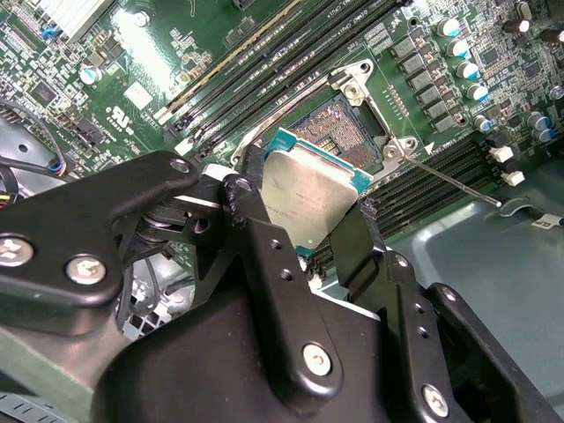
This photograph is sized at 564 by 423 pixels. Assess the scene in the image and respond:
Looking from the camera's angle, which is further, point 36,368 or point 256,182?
point 256,182

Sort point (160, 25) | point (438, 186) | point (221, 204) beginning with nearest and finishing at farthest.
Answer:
point (221, 204)
point (160, 25)
point (438, 186)

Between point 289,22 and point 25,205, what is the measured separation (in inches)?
6.34

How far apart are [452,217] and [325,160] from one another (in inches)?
5.79

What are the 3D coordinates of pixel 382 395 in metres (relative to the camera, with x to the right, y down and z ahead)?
(0.021, 0.038, 0.071)

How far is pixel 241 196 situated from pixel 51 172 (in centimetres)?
17.7

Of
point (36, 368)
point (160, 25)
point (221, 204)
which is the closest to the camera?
point (36, 368)

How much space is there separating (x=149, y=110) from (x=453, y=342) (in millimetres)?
197

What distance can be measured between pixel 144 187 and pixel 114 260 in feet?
0.090

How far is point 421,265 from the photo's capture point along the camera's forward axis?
231mm

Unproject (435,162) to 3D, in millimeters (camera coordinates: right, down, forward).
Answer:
(100, -30, 223)

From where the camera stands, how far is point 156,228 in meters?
0.103

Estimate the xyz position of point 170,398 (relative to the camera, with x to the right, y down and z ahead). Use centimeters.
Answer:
(-1.7, 2.9, 5.2)

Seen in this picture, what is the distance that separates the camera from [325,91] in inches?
7.91

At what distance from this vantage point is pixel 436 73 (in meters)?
0.194

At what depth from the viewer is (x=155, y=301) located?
309 millimetres

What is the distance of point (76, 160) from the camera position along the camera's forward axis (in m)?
0.230

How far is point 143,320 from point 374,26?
0.278 m

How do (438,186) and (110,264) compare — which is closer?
(110,264)

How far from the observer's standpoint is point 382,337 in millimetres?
87

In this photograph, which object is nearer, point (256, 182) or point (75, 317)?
point (75, 317)

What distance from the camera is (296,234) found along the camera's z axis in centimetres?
15.8

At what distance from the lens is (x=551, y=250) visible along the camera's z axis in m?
0.185
